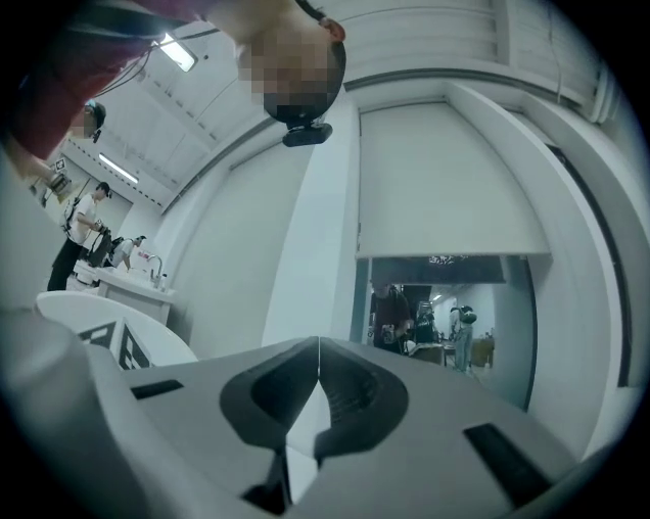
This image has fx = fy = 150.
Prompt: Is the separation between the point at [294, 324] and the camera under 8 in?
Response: no

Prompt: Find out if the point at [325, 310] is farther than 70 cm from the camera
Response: no

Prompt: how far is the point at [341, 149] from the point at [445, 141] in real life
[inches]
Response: 23.8 in

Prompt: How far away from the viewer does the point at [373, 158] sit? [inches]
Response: 28.4 in

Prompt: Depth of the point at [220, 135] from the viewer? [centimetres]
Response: 153.6 cm

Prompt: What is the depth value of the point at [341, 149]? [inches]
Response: 23.3 in

